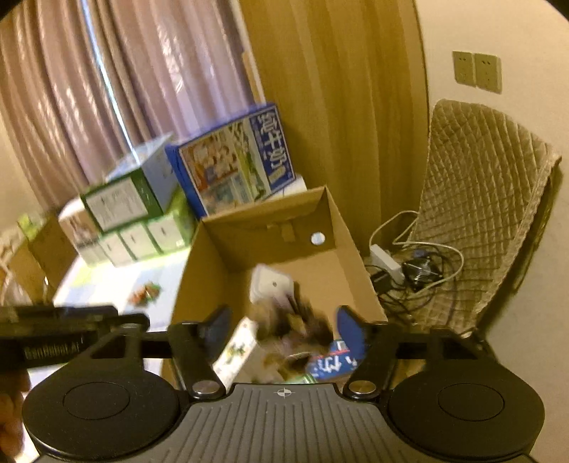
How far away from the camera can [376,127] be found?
0.714 meters

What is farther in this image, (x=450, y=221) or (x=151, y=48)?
(x=151, y=48)

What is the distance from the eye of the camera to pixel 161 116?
1.296 m

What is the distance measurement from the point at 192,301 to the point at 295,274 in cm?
19.3

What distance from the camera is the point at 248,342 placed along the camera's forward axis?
0.290 meters

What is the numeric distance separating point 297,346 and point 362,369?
0.263 m

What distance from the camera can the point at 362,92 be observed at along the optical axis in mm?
644

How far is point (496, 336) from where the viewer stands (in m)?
0.595

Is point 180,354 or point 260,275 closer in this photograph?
point 180,354

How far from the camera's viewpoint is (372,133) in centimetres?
72.5

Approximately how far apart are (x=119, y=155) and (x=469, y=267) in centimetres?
181.2

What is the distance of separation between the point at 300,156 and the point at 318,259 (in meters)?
0.392

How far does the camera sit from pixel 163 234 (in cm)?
58.0

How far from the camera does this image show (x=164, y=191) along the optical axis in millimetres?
575

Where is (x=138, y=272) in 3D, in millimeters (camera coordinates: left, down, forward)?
(356, 63, 583)

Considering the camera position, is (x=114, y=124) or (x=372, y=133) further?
(x=114, y=124)

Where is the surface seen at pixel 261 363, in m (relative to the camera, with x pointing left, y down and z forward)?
(0.025, 0.137, 0.291)

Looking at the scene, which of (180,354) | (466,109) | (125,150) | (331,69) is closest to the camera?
(180,354)

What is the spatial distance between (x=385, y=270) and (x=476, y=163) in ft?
1.344

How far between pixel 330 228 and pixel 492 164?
0.411 m

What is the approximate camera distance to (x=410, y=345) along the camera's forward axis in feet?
0.251

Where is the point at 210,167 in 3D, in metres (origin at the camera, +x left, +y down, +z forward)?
(0.160, -0.175, 0.553)

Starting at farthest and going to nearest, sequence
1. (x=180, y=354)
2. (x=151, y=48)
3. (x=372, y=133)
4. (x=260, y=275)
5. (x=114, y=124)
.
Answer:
(x=114, y=124), (x=151, y=48), (x=372, y=133), (x=260, y=275), (x=180, y=354)
